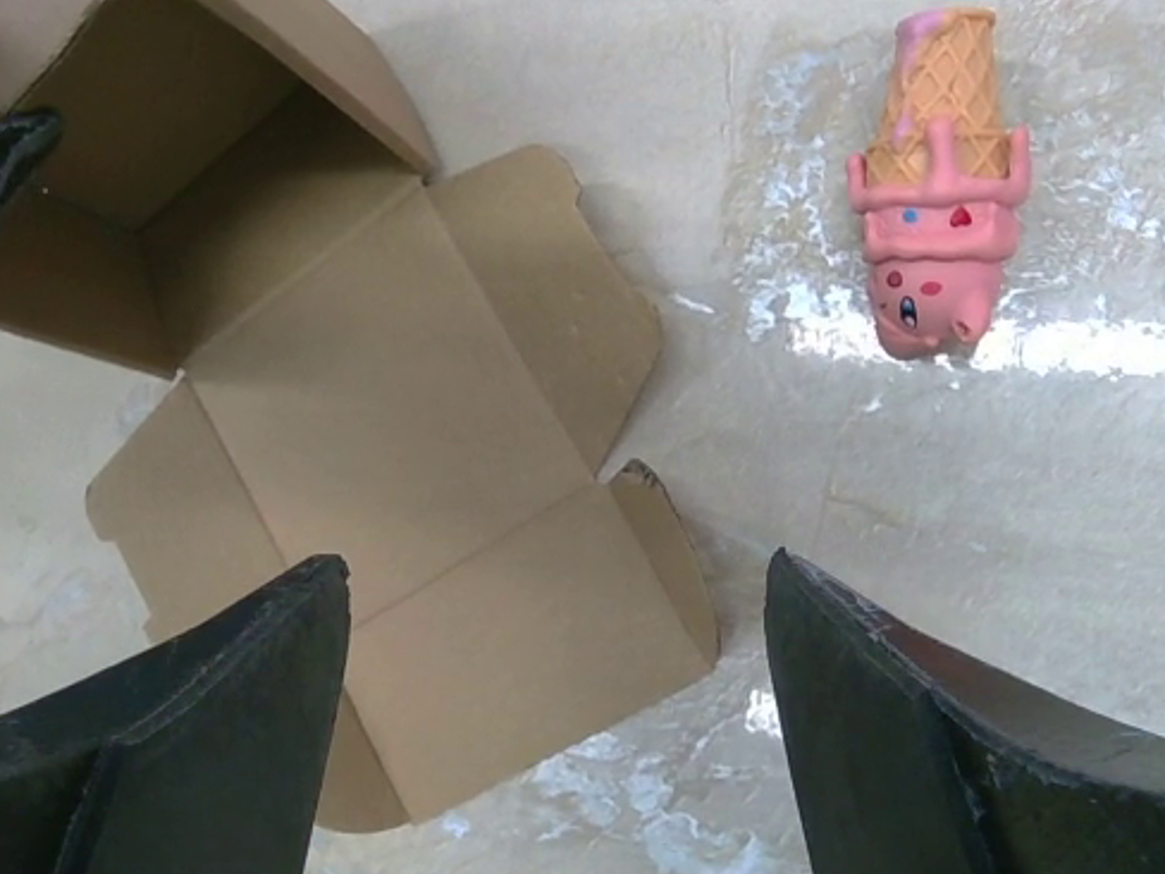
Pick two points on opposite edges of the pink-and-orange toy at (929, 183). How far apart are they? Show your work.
Physical size ≈ 3.8 cm
Edges: (848, 191), (1029, 175)
Size in the image = √((1029 - 848)² + (191 - 175)²) = 182 px
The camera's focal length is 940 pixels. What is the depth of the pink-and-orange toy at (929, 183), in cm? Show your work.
Distance = focal length · physical size / size in the image = 940 · 3.8 / 182 = 19.6 cm
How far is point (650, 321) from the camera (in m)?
0.255
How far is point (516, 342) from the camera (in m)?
0.267
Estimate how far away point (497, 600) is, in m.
0.270
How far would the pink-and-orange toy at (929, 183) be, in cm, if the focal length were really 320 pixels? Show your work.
Distance = focal length · physical size / size in the image = 320 · 3.8 / 182 = 6.7 cm
